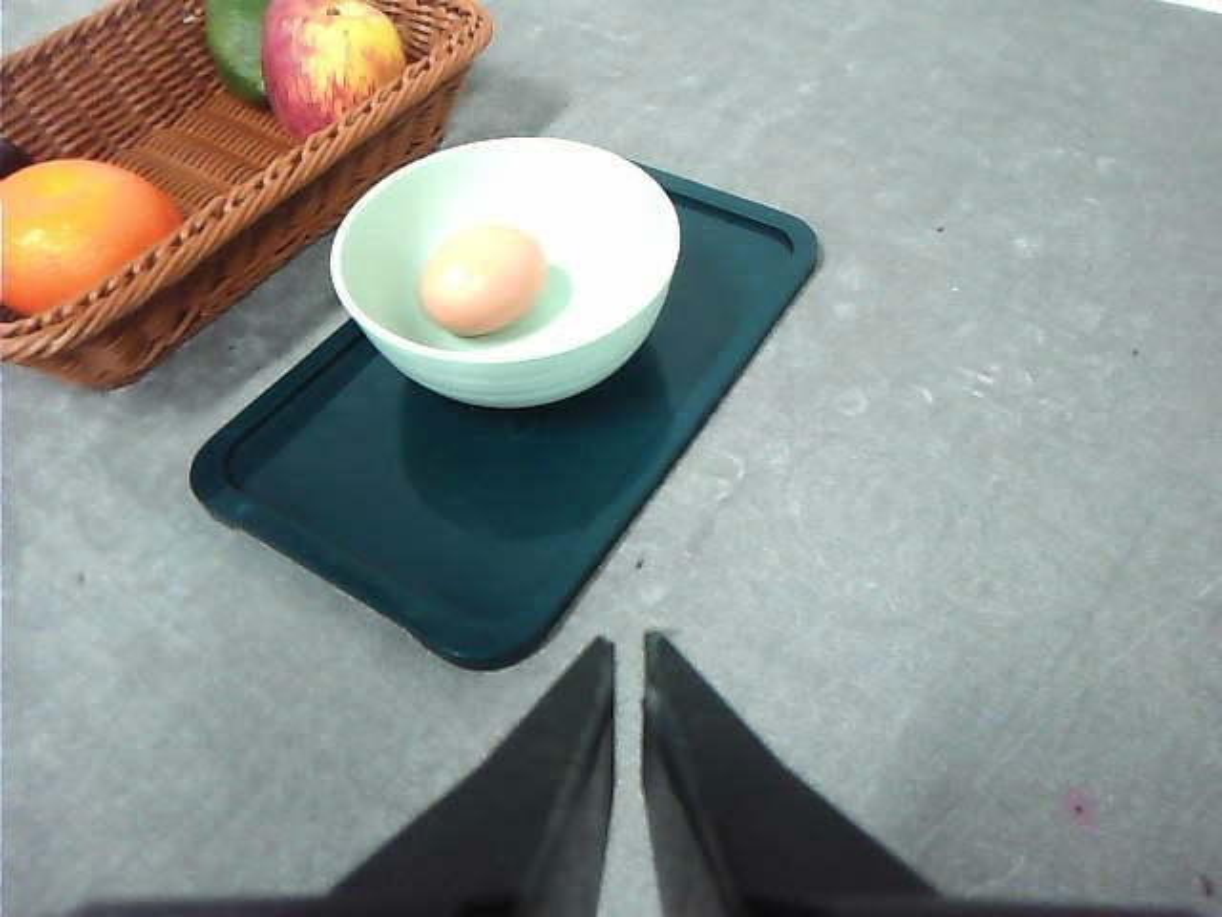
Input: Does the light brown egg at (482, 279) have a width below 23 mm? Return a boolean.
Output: false
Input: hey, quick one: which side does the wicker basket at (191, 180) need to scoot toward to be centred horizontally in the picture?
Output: right
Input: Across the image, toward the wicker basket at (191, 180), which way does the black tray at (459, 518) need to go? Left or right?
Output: left
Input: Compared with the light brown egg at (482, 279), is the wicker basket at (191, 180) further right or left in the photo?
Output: left
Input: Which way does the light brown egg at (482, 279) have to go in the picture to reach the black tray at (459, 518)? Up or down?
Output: down
